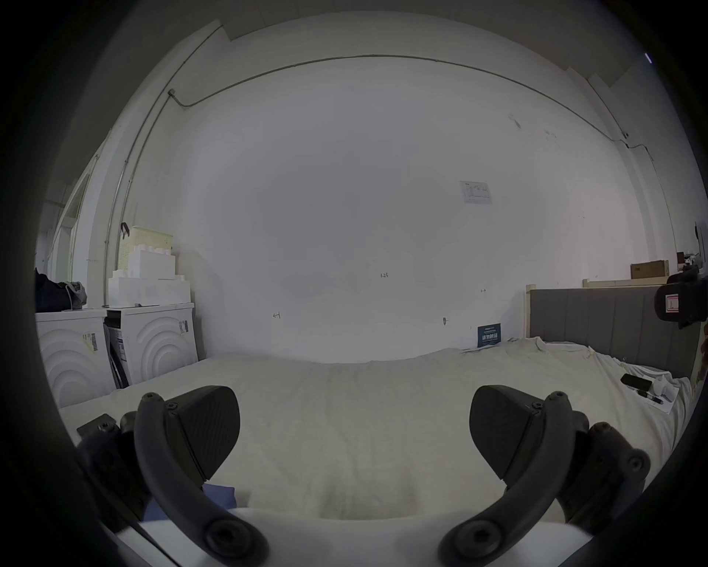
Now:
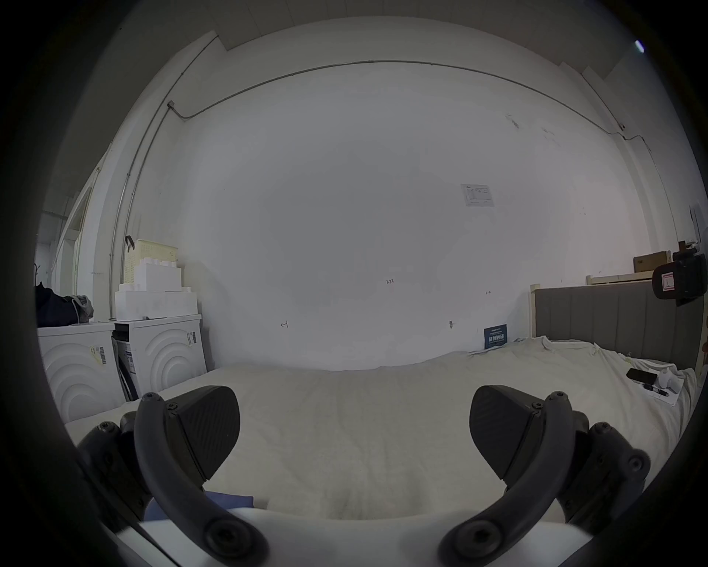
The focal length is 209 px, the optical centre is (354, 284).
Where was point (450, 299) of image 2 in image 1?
[444, 296]
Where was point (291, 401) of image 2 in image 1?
[280, 392]
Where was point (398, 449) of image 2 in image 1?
[385, 444]
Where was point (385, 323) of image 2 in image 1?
[377, 317]
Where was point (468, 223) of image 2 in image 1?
[466, 220]
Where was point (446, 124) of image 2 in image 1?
[448, 121]
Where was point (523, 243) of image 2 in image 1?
[520, 243]
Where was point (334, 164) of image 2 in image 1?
[333, 156]
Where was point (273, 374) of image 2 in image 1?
[263, 365]
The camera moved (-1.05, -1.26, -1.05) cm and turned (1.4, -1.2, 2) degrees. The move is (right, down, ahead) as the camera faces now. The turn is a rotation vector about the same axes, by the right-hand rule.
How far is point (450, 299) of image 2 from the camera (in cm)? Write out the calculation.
In image 1: (444, 296)
Lens distortion: small
Corrected for the turn = (444, 296) rotated by (-1.4, 1.2, -2) degrees = (450, 298)
Disparity in y = 298 - 299 = -1 px, too small to triangulate
Estimated depth ≈ 114.7 cm
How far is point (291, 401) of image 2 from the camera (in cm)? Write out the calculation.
In image 1: (280, 392)
Lens distortion: too large to triangulate
Estimated depth ≈ 70.4 cm
